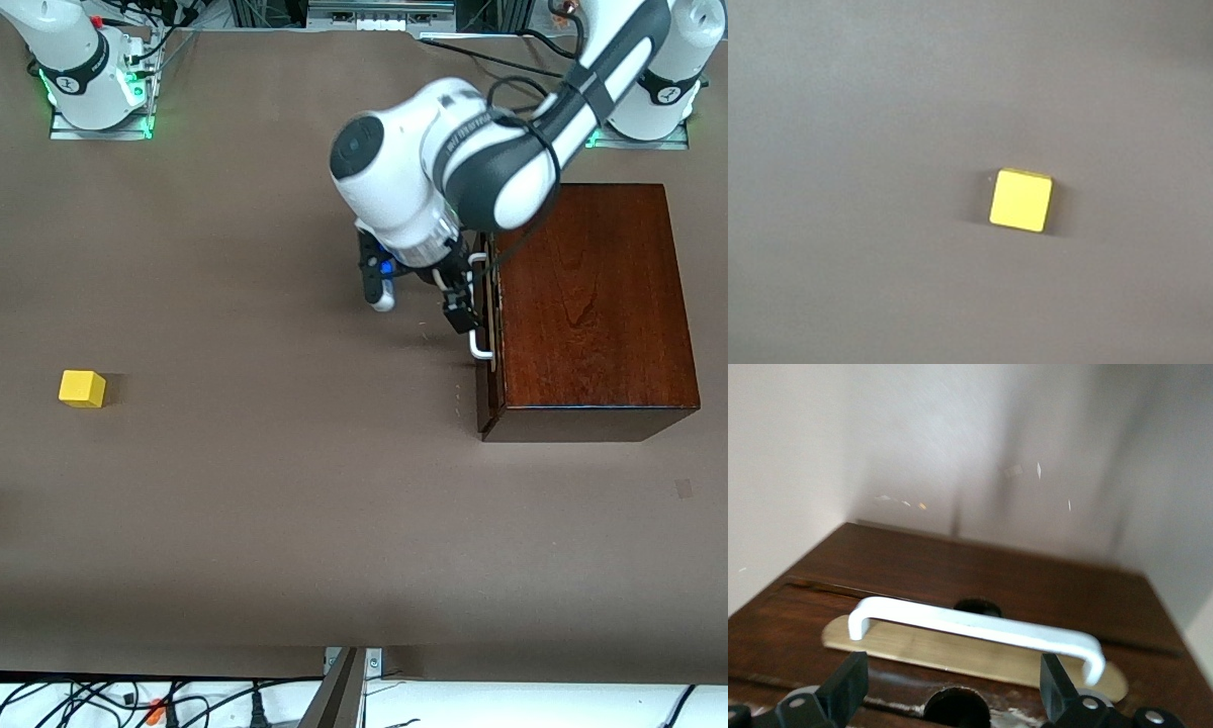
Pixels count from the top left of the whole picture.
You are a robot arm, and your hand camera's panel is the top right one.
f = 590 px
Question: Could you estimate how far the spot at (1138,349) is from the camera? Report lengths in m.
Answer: Around 0.592 meters.

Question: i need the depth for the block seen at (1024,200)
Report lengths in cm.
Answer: Around 55.2 centimeters.

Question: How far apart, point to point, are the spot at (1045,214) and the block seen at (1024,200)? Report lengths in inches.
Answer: Around 0.9 inches.

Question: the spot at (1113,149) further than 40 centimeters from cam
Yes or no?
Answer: Yes.

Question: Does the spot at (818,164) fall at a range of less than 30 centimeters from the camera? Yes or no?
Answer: No.

